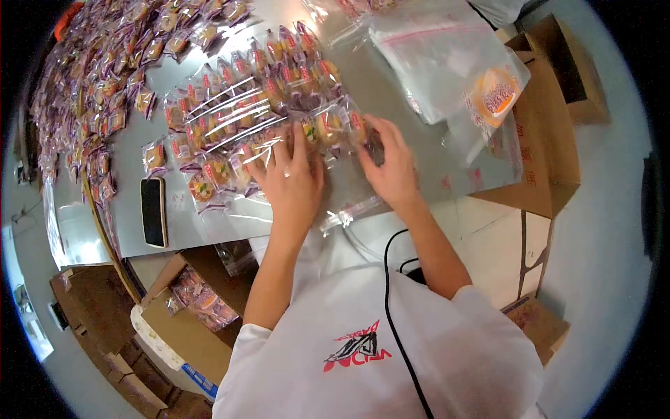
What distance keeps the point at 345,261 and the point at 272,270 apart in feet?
0.587

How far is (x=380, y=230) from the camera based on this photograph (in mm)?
465

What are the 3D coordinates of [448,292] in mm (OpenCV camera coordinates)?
(203, 147, 308)

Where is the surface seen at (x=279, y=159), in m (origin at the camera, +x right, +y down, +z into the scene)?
(-0.073, -0.068, 0.299)

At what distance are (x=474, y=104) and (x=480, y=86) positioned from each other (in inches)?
2.34

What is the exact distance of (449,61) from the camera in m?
0.333

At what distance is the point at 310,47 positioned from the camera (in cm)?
29.9

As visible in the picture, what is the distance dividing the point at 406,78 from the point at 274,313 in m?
0.494

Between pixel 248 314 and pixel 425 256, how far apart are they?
32.2cm

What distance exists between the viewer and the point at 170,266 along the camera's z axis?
1.930ft

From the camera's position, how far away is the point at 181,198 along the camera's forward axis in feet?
1.301

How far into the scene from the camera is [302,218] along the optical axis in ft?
1.010

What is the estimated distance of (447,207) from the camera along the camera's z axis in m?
1.090

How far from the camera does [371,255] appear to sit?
1.458 ft

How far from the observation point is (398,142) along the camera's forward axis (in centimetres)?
29.9

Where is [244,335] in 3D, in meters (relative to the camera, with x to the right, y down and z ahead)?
(-0.144, 0.215, 0.293)
